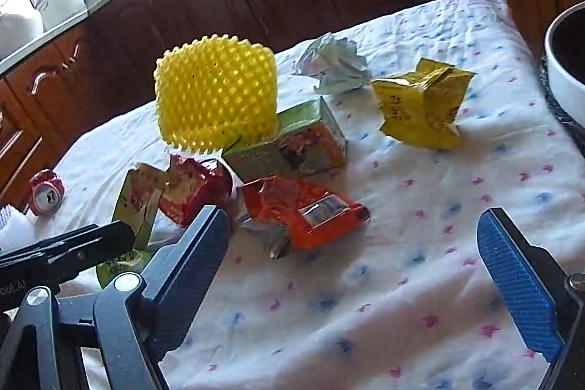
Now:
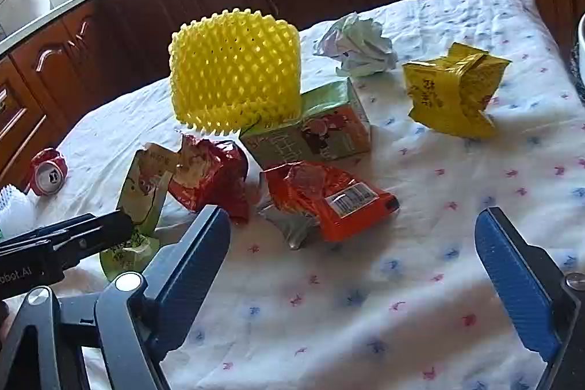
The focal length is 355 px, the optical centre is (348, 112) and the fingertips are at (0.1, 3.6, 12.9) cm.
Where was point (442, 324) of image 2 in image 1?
[405, 325]
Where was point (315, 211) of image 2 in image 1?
[287, 222]
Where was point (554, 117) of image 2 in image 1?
[520, 125]
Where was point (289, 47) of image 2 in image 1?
[265, 69]
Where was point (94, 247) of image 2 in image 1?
[91, 259]
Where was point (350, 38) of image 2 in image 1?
[325, 57]
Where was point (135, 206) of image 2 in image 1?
[128, 222]
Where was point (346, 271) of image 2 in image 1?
[320, 278]
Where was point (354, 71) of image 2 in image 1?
[332, 88]
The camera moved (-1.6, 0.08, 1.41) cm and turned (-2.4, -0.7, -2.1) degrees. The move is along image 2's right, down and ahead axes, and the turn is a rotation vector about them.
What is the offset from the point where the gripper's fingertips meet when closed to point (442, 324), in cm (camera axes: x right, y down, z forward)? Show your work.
Match in image 1: (405, 325)
Lens distortion: too large to triangulate
Depth ≈ 13.0 cm
Right of the camera ≈ 4.1 cm
Down from the camera ≈ 9.2 cm
Offset = (right, down, depth) − fingertips = (4.1, 9.2, 13.0) − (0.1, 3.6, 12.9) = (4.0, 5.6, 0.1) cm
Would closing now pinch that exact spot? no
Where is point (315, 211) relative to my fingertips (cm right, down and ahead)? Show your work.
Match in image 1: (287, 222)
Lens distortion: small
With the camera's turn undone = (287, 222) rotated by (2.4, 0.7, 2.1) degrees = (288, 204)
Parallax in x = 288 − 315 = -27 px
Pixels from centre = 288 − 348 = -60 px
Depth = (focal length × move right − pixels from centre × move ahead) ÷ parallax = (355 × (-1.6) − (-60) × 1.41) ÷ (-27) = (-568 − (-84.6)) ÷ (-27) = -483.4 ÷ (-27) = 17.9 cm
Right of the camera = (x − centre x) × depth ÷ focal length = (315 − 348) × 17.9 ÷ 355 = -1.7 cm
Down from the camera = (y − centre y) × depth ÷ focal length = (211 − 112) × 17.9 ÷ 355 = 5.0 cm
Offset = (right, down, depth) − fingertips = (-1.7, 5.0, 17.9) − (0.1, 3.6, 12.9) = (-1.8, 1.4, 5.0) cm
Would closing now pinch that exact spot? no
